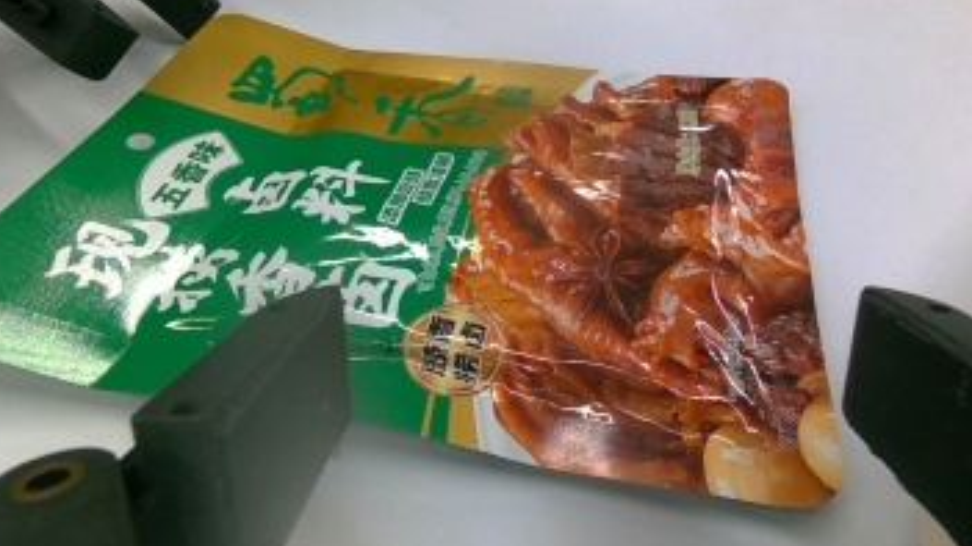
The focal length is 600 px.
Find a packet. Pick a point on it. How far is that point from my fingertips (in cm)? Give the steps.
Where the fingertips would meet: at (589, 311), depth ≈ 11.2 cm
Packet: at (541, 212), depth ≈ 17.8 cm
Forward = object depth - fingertip depth = 17.8 - 11.2 = 6.6 cm
Right of the fingertips ≈ -0.9 cm
Down from the fingertips ≈ -2.6 cm
Straight-line distance = sqrt(forward^2 + right^2 + down^2) = sqrt(6.6^2 + (-0.9)^2 + (-2.6)^2) = 7.2 cm
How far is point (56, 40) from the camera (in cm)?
18.5
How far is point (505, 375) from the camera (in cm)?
14.5
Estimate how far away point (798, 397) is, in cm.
14.4
